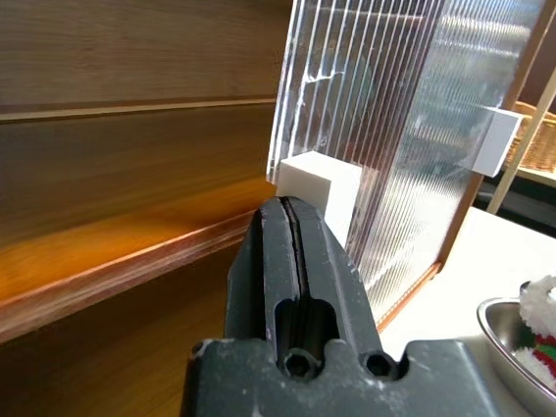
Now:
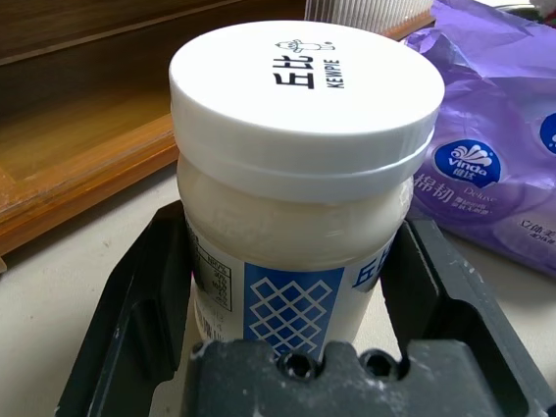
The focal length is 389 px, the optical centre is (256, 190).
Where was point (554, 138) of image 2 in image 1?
out of view
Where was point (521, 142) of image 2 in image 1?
out of view
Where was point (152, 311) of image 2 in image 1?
on the gripper
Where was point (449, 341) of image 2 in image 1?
on the gripper
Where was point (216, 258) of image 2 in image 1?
out of view
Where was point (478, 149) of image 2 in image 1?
out of view
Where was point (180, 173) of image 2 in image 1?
out of view
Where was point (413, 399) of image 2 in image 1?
on the gripper
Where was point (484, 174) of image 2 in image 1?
out of view
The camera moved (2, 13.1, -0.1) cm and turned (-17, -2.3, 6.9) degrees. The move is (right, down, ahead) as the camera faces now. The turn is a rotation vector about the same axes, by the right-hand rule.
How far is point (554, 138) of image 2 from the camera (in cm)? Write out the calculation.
In image 1: out of view, so can't triangulate
Depth ≈ 14.4 cm
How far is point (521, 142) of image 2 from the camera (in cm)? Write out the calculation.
In image 1: out of view, so can't triangulate
Depth ≈ 14.7 cm
